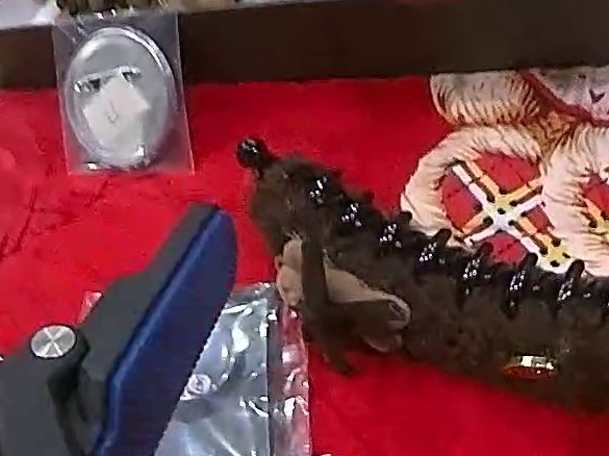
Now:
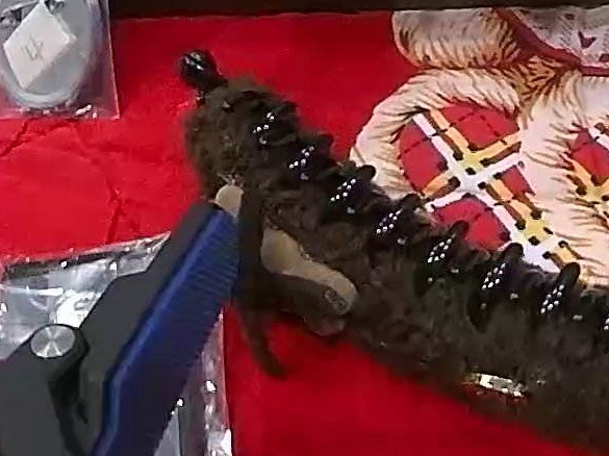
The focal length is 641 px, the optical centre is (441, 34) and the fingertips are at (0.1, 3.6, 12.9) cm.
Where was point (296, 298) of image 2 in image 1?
[360, 322]
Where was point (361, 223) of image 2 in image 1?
[407, 254]
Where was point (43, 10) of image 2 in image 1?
[120, 80]
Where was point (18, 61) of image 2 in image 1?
[98, 125]
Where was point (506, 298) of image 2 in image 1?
[529, 292]
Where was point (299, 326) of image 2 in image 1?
[363, 343]
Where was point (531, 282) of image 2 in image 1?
[548, 279]
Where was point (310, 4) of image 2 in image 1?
[359, 72]
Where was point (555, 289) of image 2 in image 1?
[567, 281]
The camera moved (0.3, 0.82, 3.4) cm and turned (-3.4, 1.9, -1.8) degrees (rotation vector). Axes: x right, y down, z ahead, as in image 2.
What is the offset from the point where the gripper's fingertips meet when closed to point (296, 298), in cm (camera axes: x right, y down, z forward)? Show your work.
In image 1: (360, 322)
Lens distortion: too large to triangulate
Depth ~ 12.4 cm
Right of the camera ~ -3.0 cm
Down from the camera ~ 5.5 cm
From the fingertips = (right, down, depth) - fingertips = (-3.0, 5.5, 12.4) - (0.1, 3.6, 12.9) = (-3.1, 1.9, -0.5) cm
Would closing now pinch that exact spot? maybe
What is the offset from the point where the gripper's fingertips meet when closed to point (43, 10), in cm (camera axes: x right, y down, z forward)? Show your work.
In image 1: (120, 80)
Lens distortion: too large to triangulate
Depth ~ 18.1 cm
Right of the camera ~ -13.1 cm
Down from the camera ~ -0.8 cm
From the fingertips = (right, down, depth) - fingertips = (-13.1, -0.8, 18.1) - (0.1, 3.6, 12.9) = (-13.2, -4.4, 5.2) cm
Would closing now pinch that exact spot? no
